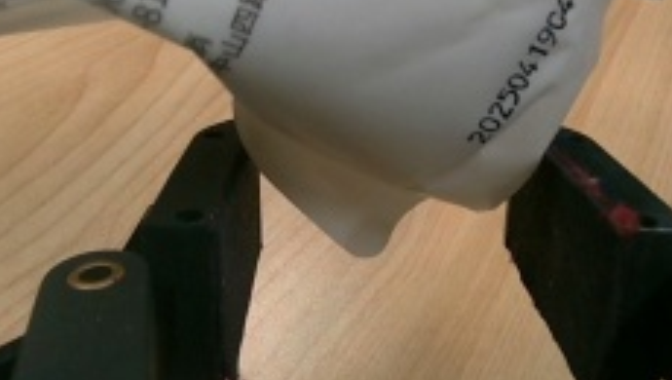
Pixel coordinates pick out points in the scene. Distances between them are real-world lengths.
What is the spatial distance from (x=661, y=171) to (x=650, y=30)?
0.12m

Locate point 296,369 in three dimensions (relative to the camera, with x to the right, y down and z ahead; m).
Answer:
(-0.010, 0.044, 0.161)

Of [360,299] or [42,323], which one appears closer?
[42,323]

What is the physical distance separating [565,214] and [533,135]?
0.54 inches

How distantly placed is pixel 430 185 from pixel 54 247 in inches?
5.68

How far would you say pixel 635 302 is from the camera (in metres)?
0.07

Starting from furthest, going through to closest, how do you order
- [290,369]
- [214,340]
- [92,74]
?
[92,74] → [290,369] → [214,340]

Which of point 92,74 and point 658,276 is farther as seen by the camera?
point 92,74

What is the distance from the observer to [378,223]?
7.7 cm

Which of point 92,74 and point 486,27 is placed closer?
point 486,27

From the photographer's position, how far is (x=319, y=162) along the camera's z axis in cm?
7.2

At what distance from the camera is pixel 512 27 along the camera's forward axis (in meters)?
0.06

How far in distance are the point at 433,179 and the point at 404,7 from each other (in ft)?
0.07

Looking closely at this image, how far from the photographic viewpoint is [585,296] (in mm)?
74

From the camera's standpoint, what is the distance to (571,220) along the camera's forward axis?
0.08m

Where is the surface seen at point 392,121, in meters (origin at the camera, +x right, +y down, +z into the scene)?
(0.006, -0.007, 0.062)

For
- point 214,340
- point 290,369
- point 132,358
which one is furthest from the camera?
point 290,369

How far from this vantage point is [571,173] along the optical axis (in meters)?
0.08

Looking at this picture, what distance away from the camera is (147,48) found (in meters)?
0.26

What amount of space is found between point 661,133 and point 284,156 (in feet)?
0.74

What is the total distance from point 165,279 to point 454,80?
37mm

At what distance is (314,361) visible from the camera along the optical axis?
0.535ft

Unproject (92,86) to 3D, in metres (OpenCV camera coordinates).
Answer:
(-0.094, -0.040, 0.240)
